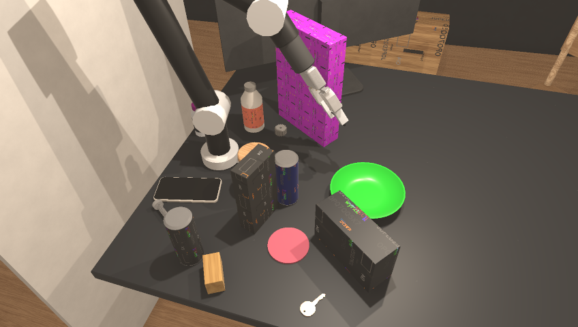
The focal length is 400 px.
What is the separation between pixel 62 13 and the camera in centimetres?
91.4

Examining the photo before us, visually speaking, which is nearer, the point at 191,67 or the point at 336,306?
the point at 336,306

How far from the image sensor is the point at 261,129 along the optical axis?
3.635 feet

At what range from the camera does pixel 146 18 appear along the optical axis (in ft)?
2.452

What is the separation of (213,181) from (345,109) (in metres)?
0.453

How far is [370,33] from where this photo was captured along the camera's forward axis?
1.186 m

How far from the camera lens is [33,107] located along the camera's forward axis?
0.888m

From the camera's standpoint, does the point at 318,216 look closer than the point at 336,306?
No

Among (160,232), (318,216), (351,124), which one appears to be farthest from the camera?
(351,124)

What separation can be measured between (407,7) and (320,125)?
47.7cm

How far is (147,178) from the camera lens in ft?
4.547

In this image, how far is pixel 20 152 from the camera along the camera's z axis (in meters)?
0.880

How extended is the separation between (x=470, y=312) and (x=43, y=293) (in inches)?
39.94

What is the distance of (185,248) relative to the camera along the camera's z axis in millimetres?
765

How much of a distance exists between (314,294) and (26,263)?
0.706m

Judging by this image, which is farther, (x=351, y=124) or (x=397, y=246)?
(x=351, y=124)

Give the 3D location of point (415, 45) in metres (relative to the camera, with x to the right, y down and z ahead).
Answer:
(0.686, -0.641, 2.153)

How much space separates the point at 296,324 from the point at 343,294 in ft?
0.353

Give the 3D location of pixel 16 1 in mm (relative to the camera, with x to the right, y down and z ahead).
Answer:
(-551, -327, 801)

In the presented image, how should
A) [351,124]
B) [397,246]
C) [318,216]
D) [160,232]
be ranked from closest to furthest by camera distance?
[397,246]
[318,216]
[160,232]
[351,124]

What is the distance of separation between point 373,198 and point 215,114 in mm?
408

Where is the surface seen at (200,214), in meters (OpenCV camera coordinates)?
(-0.203, 0.116, 0.907)

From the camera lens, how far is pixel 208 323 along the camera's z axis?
1.563 metres
